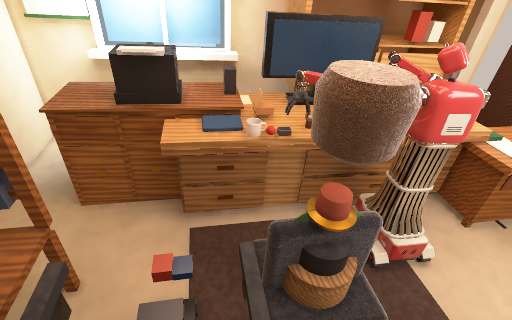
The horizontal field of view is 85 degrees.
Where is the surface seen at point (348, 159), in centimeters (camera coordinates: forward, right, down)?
(107.3, 35.7, -0.2)

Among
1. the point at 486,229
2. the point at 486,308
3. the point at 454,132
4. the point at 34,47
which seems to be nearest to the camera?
the point at 454,132

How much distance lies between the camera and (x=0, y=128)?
44.14 inches

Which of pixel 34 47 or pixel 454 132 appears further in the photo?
pixel 34 47

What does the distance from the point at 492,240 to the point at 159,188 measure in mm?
2761

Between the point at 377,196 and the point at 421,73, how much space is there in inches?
35.77

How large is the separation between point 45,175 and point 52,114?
105.3cm

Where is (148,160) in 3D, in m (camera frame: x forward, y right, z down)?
(2.159, -0.834, 0.004)

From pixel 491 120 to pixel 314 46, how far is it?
2.337 meters

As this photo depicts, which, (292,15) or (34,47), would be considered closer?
(292,15)

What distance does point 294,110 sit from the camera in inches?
89.33

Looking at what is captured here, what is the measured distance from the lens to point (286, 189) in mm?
2271

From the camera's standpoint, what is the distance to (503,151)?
2118 millimetres

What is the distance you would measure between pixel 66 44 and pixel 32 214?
209.3 centimetres

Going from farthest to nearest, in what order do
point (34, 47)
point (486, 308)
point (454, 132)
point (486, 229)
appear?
point (34, 47), point (486, 229), point (486, 308), point (454, 132)

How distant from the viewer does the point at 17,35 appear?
261.2cm

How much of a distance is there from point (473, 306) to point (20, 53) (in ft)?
13.838

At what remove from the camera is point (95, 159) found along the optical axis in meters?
2.072

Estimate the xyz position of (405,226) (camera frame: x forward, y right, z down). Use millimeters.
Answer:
(1909, 1026, 457)

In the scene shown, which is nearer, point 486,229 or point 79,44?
point 486,229

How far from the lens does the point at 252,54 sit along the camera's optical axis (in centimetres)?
310.5

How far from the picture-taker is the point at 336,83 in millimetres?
992

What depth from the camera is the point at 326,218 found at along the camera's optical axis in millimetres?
1381
